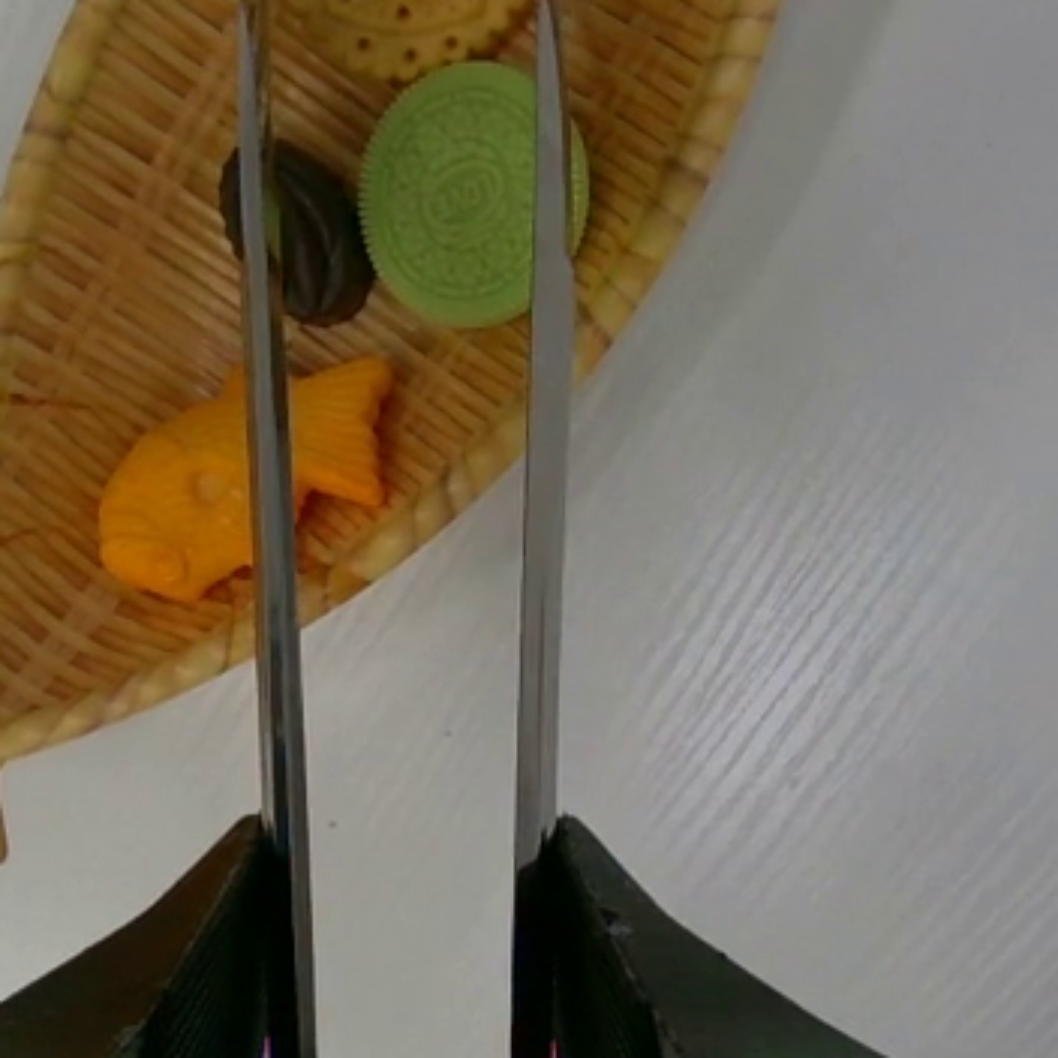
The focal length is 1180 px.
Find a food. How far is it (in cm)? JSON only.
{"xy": [395, 10], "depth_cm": 20.0}
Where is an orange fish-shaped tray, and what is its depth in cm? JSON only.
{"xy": [109, 290], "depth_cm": 22.1}
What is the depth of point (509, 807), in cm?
26.2
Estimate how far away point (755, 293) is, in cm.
22.6
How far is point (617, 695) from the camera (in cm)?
25.2
